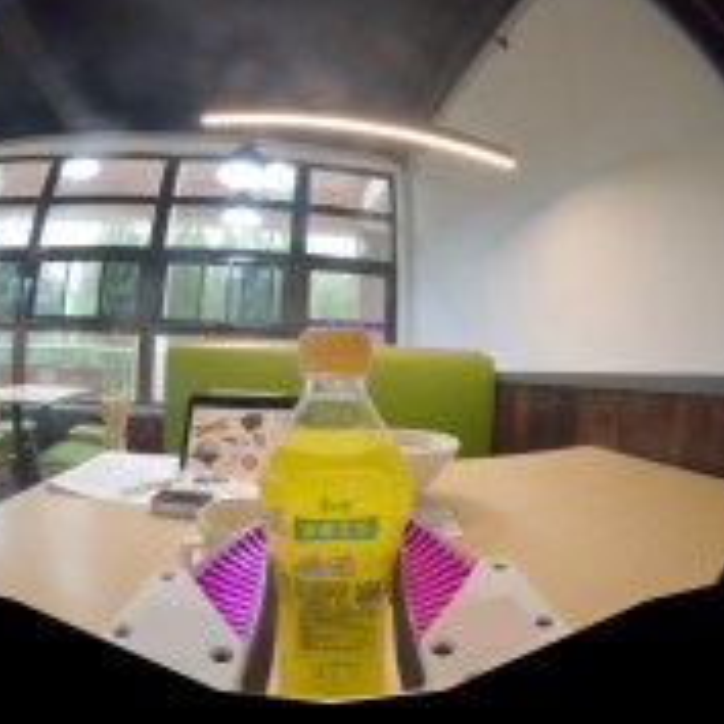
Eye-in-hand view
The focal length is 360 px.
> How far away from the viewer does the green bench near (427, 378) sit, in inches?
Around 54.8 in
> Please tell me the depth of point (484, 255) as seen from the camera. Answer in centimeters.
Around 196.9 cm
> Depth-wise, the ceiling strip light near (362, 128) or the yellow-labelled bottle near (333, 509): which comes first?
The yellow-labelled bottle
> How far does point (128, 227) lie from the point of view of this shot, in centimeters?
Around 258.8 cm
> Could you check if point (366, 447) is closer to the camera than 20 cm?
Yes
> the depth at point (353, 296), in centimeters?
Around 332.4 cm
